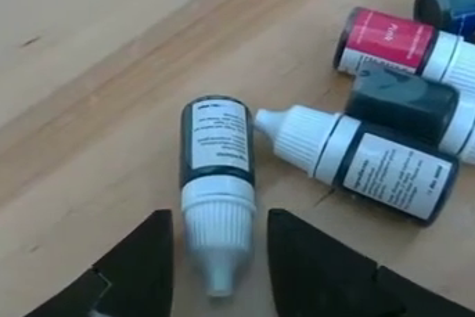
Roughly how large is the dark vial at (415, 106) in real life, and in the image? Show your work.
Real span ≈ 2.4 cm
Edges: (353, 84), (452, 120)
Apparent span = √((452 - 353)² + (120 - 84)²) = 105 px
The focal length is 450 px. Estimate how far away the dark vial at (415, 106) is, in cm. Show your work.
Depth = focal length × real span / apparent span = 450 × 2.4 / 105 = 10.3 cm
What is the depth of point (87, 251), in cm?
11.5
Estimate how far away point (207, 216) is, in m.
0.10
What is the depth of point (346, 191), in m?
0.10
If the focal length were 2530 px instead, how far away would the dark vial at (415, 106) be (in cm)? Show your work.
Depth = focal length × real span / apparent span = 2530 × 2.4 / 105 = 57.8 cm
